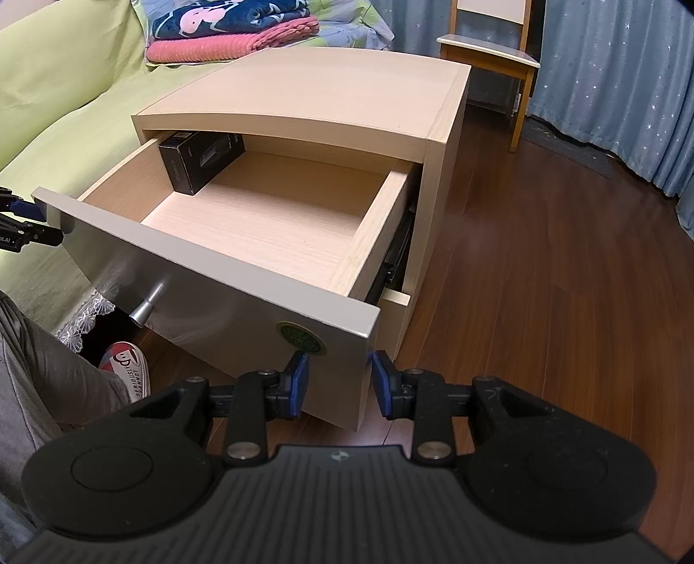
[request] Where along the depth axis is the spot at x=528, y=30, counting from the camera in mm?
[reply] Approximately 962 millimetres
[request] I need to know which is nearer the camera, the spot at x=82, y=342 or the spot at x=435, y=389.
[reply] The spot at x=435, y=389
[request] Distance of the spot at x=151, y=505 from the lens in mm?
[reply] Approximately 36 millimetres
